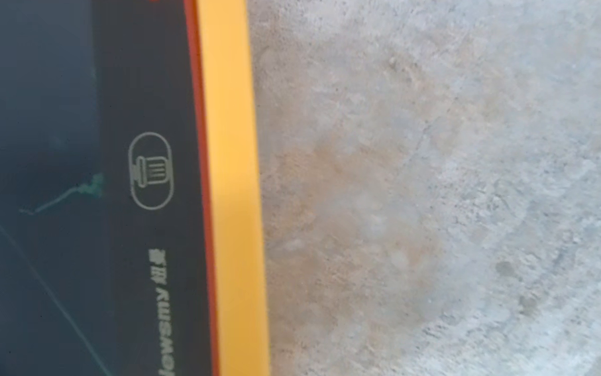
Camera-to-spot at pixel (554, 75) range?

Its depth is about 0.136 metres.

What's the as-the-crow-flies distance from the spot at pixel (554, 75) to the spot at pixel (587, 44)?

0.014 metres or so.

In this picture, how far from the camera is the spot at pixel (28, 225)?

Around 0.117 metres.

